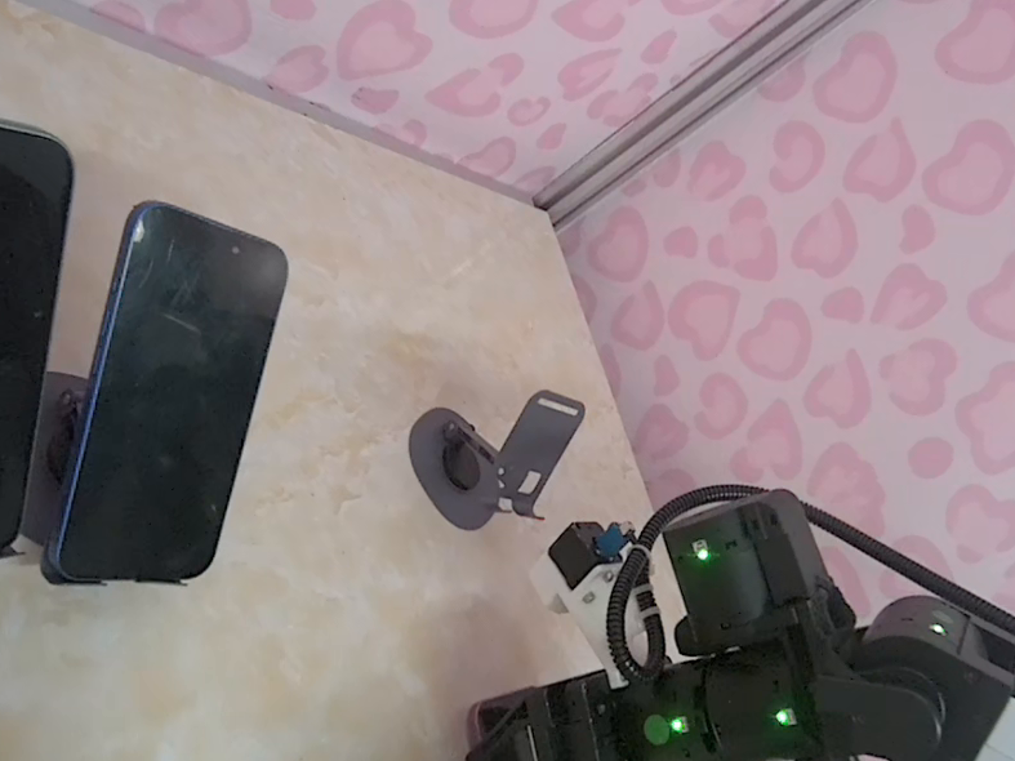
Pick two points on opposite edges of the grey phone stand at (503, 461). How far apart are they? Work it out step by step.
True size: about 10.0 cm
Opposite edges: (417, 475), (564, 452)
Apparent size = sqrt((564 - 417)^2 + (475 - 452)^2) = 149 px
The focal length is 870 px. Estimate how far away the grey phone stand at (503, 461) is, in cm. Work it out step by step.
Distance = focal length * true size / apparent size = 870 * 10.0 / 149 = 58.4 cm
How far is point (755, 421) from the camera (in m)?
0.842
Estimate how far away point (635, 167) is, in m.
0.870
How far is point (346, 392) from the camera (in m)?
0.550
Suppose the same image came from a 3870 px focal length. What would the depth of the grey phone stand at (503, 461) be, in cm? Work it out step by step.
Distance = focal length * true size / apparent size = 3870 * 10.0 / 149 = 259.7 cm
